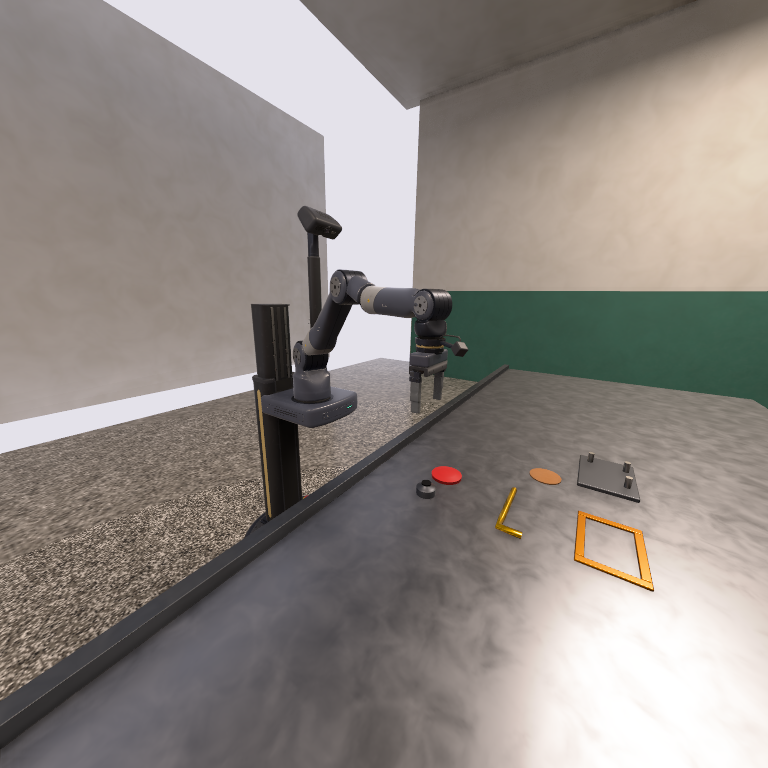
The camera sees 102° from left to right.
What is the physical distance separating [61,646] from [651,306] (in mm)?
5530

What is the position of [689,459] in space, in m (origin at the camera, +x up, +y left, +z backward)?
(-0.251, -1.017, -1.036)

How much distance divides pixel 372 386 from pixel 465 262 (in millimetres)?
2439

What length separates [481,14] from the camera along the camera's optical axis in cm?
332.2

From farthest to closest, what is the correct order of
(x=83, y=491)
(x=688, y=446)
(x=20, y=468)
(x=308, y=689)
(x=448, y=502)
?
(x=20, y=468) > (x=83, y=491) > (x=688, y=446) > (x=448, y=502) > (x=308, y=689)

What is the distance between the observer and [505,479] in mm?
900

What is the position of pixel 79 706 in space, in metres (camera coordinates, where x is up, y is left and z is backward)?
(-0.402, 0.379, -0.388)

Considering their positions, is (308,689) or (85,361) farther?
(85,361)

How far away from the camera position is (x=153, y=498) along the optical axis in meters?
2.056

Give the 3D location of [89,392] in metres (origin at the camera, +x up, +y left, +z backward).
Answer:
(-0.101, 3.506, -3.705)

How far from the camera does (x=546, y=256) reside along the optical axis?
4.287m

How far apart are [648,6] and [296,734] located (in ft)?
19.248

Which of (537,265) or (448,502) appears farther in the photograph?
(537,265)

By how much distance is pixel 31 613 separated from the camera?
4.278 feet

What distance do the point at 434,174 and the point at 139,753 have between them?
594.2 cm

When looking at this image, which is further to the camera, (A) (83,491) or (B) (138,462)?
(B) (138,462)

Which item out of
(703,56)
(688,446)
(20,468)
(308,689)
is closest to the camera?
(308,689)

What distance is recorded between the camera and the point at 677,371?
3777mm

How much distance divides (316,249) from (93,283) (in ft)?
12.785

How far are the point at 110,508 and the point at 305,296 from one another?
4.959 metres

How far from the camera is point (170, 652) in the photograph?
44.8 centimetres

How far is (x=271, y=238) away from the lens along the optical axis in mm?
5385

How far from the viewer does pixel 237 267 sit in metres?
4.965
